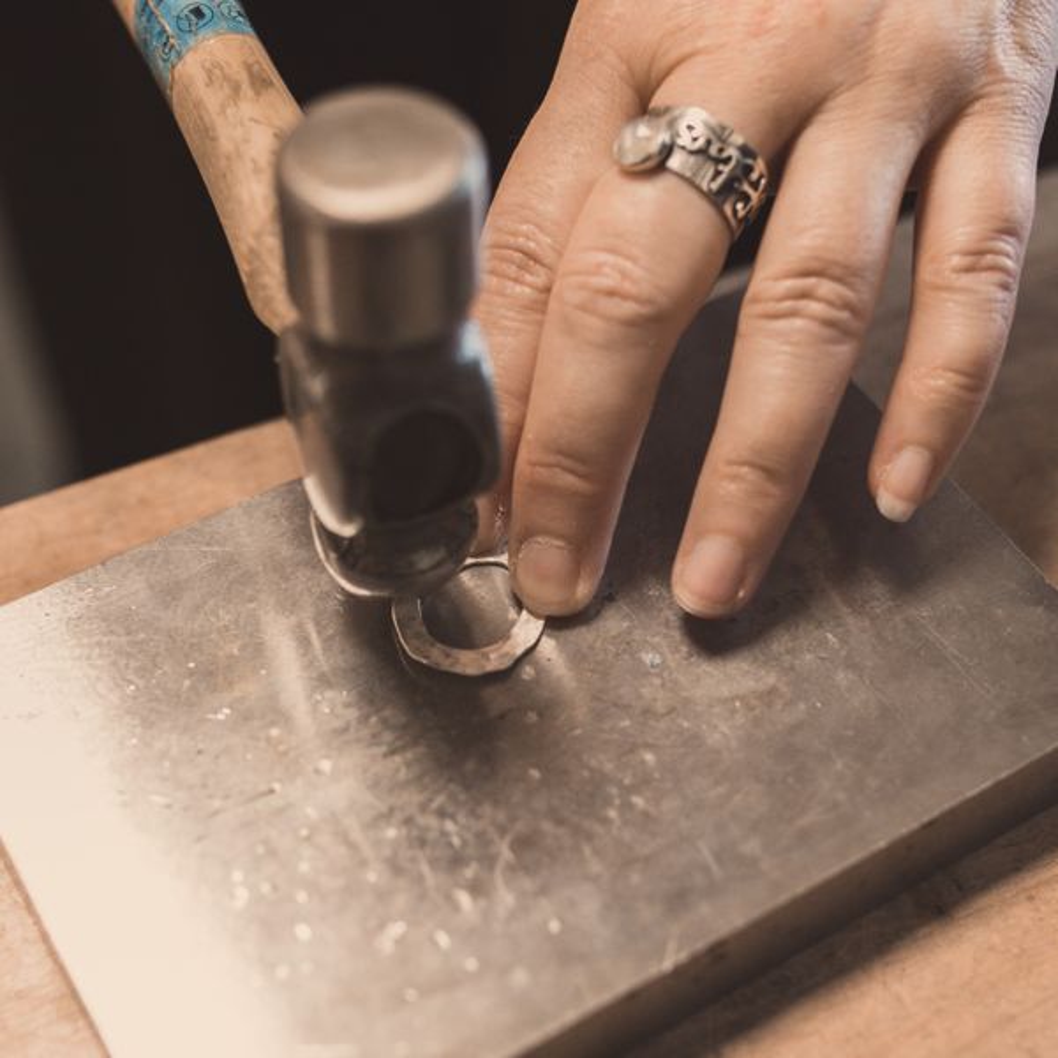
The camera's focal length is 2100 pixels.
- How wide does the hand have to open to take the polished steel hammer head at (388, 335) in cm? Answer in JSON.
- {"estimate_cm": 2.3}
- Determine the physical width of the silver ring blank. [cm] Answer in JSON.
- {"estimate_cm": 2.1}
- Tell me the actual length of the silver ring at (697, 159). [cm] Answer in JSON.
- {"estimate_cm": 2.2}
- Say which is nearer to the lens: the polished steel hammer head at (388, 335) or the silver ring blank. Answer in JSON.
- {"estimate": "polished steel hammer head"}
